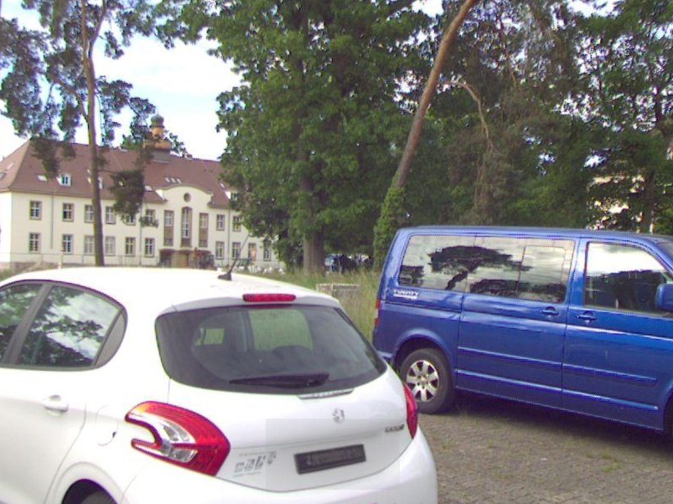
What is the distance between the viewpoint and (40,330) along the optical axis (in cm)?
402

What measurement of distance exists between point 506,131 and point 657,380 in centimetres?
3121

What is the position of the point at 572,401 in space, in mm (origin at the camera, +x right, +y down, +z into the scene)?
(2133, 1304, 7605)

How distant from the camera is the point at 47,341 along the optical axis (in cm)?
388

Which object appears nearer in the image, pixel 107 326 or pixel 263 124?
pixel 107 326

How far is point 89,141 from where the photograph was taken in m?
48.4

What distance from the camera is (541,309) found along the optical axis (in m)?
7.86

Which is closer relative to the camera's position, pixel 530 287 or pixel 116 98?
pixel 530 287

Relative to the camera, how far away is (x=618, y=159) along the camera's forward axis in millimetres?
45922

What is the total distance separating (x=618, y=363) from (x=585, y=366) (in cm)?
31

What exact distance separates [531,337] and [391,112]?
103ft

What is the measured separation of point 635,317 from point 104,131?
47.4 metres

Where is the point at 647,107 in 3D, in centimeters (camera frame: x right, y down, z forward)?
(1682, -754, 4614)

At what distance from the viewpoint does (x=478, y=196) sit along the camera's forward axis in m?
37.2

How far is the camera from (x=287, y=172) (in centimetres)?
4300

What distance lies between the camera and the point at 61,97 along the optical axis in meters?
49.8

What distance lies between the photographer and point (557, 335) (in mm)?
7710

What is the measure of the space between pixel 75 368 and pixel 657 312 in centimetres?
520

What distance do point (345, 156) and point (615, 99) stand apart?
18.5 metres

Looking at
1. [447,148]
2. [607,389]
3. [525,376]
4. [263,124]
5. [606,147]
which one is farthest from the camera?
[606,147]

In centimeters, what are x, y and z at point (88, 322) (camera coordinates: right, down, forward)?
(-112, 31, 371)

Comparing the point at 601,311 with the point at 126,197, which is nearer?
the point at 601,311

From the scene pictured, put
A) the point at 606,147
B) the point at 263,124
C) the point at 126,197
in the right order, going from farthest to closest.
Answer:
1. the point at 126,197
2. the point at 606,147
3. the point at 263,124
